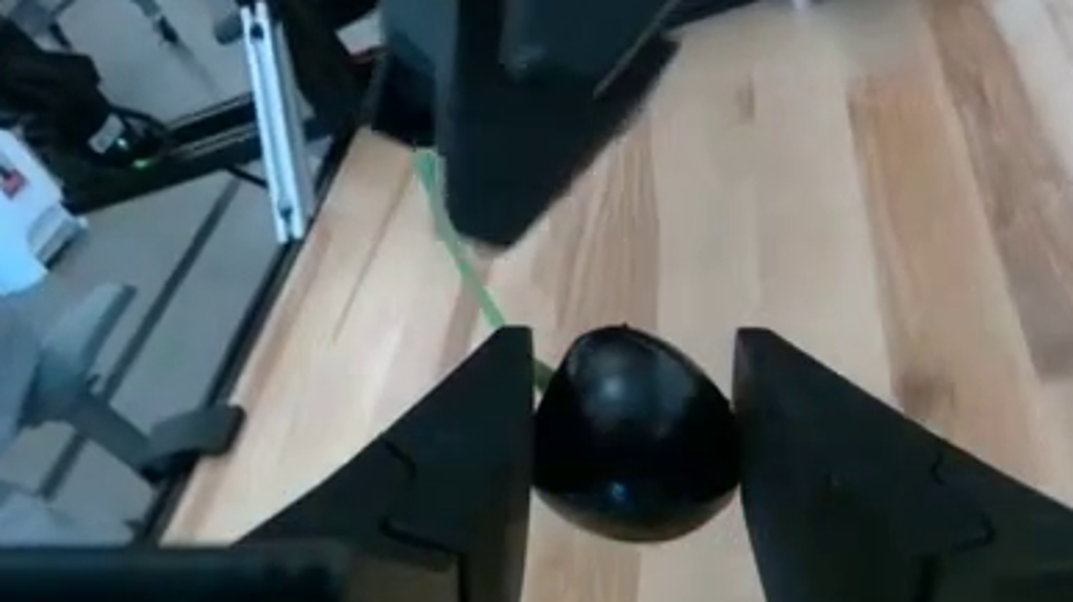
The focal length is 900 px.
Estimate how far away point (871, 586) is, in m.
0.067
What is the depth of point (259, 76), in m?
0.560
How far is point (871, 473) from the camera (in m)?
0.069
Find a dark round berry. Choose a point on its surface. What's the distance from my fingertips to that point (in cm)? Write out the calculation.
Where the fingertips would meet: at (640, 362), depth ≈ 10.9 cm
Dark round berry: at (633, 436), depth ≈ 9.7 cm
Ahead = object depth - fingertip depth = 9.7 - 10.9 = -1.2 cm
Right of the fingertips ≈ -0.2 cm
Down from the fingertips ≈ 0.6 cm
Distance = √(ahead² + right² + down²) = √((-1.2)² + (-0.2)² + 0.6²) = 1.4 cm
